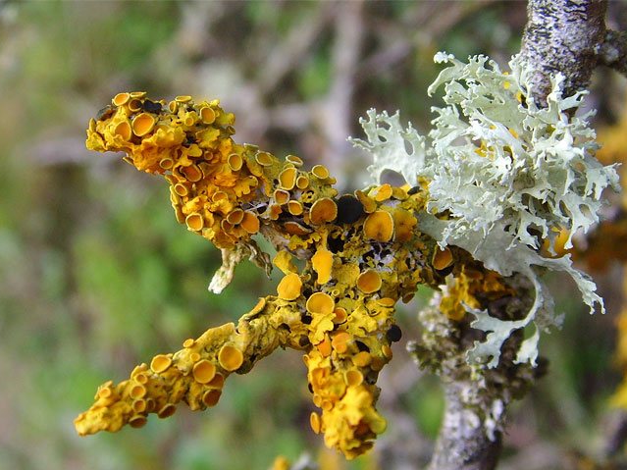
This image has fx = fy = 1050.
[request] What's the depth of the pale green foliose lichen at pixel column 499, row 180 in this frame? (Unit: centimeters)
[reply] 12.2
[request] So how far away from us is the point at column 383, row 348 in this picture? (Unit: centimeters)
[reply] 11.5
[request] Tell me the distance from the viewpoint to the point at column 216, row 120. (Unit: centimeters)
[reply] 11.9
